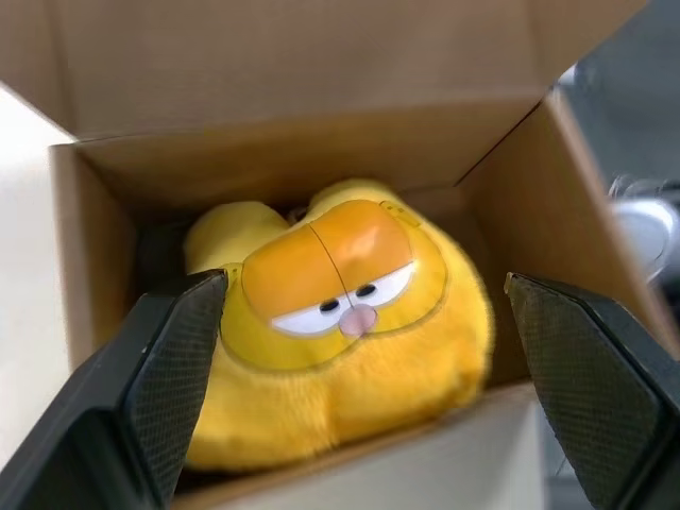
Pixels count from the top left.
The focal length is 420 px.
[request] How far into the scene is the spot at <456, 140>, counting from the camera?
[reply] Approximately 18 centimeters.
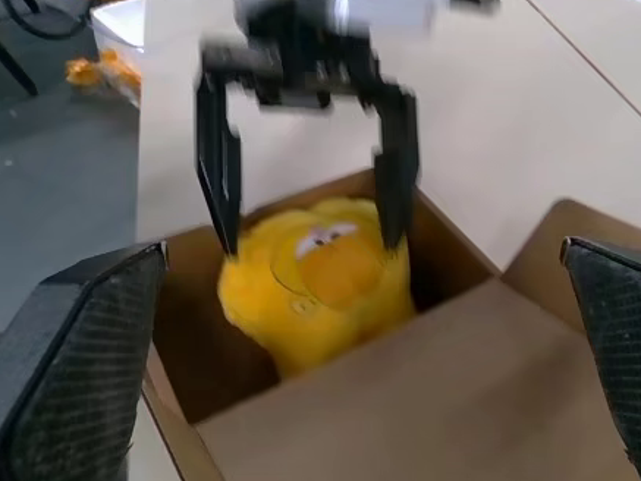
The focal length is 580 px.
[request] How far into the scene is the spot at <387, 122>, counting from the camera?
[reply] Approximately 25 centimeters.
